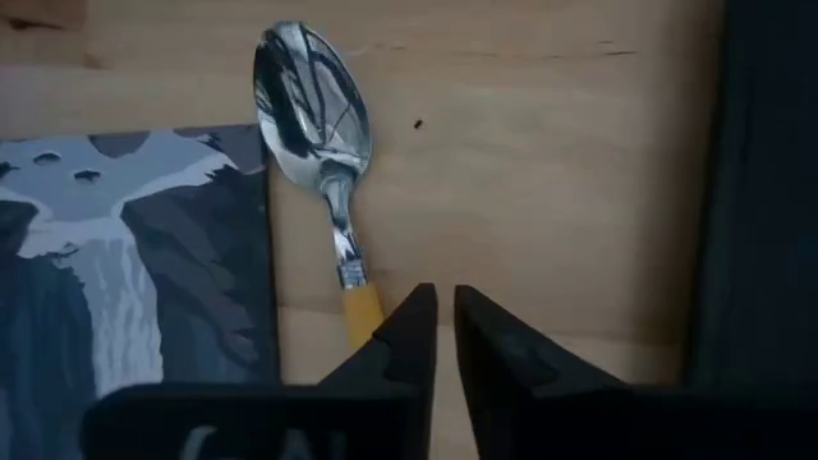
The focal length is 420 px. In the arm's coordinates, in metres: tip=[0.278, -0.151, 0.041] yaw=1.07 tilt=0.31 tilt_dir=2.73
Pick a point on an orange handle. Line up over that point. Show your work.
Orange handle: pixel (363, 312)
Where the gripper would land: (443, 278)
Error right in the picture ~ -0.030 m
Error up in the picture ~ -0.013 m
Picture right, in the arm's axes = (cos(yaw), sin(yaw)) = (cos(1.07), sin(1.07)) = (0.480, 0.877)
Picture up, in the arm's axes = (-sin(yaw), cos(yaw)) = (-0.877, 0.480)
Move = error right * picture right + error up * picture up = -0.030 * (0.480, 0.877) + (-0.013) * (-0.877, 0.480) = (-0.003, -0.033) m
New position = tip + move = (0.278, -0.151) + (-0.003, -0.033) = (0.275, -0.184) m
Length of the move = sqrt((-0.003)**2 + (-0.033)**2) = 0.033 m
Lined up before moving (within 0.02 m)? 0.033 >= 0.02, so no
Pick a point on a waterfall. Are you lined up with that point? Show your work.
Waterfall: pixel (128, 256)
Where the gripper would land: (443, 278)
Error right in the picture ~ -0.123 m
Error up in the picture ~ 0.008 m
Picture right, in the arm's axes = (cos(yaw), sin(yaw)) = (cos(1.07), sin(1.07)) = (0.480, 0.877)
Picture up, in the arm's axes = (-sin(yaw), cos(yaw)) = (-0.877, 0.480)
Move = error right * picture right + error up * picture up = -0.123 * (0.480, 0.877) + 0.008 * (-0.877, 0.480) = (-0.066, -0.104) m
New position = tip + move = (0.278, -0.151) + (-0.066, -0.104) = (0.212, -0.255) m
Length of the move = sqrt((-0.066)**2 + (-0.104)**2) = 0.123 m
Lined up (within 0.02 m)? 0.123 >= 0.02, so no
